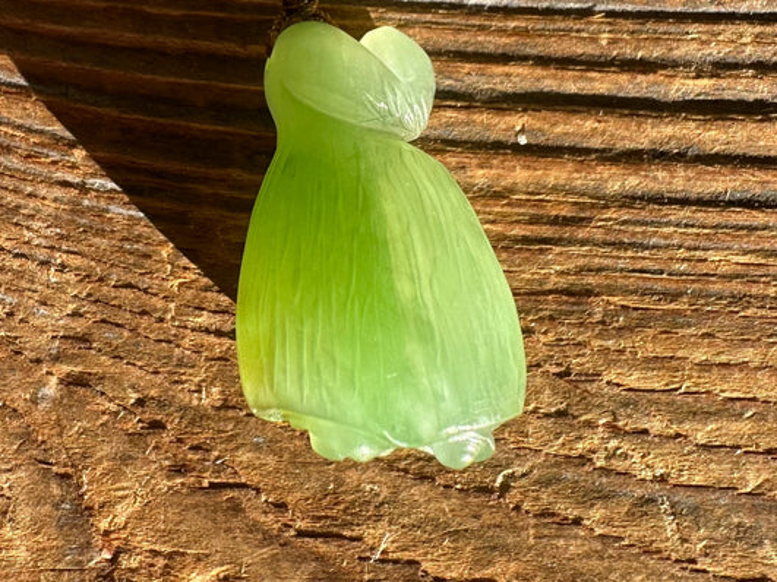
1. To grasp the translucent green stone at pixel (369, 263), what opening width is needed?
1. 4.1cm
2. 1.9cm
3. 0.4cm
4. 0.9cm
2.
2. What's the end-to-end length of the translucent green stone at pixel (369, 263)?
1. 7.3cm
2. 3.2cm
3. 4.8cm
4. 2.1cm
2.
